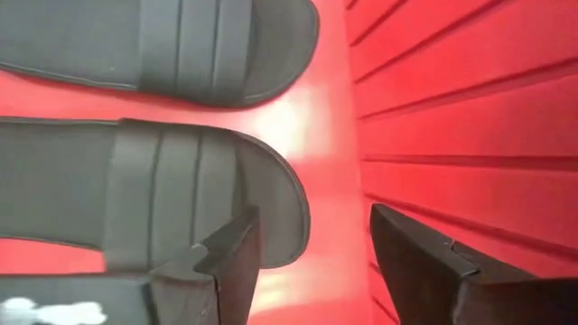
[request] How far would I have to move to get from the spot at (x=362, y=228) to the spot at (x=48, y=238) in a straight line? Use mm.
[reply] Best guess: 232 millimeters.
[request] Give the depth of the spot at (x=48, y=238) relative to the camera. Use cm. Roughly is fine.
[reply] The camera is 18 centimeters from the spot at (x=48, y=238).
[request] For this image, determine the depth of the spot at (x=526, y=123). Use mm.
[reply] 115 millimeters.
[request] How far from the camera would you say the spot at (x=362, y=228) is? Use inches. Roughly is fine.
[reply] About 10 inches.
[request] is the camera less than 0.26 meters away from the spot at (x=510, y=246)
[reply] Yes
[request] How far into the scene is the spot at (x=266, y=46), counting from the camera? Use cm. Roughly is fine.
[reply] Looks like 20 centimeters.
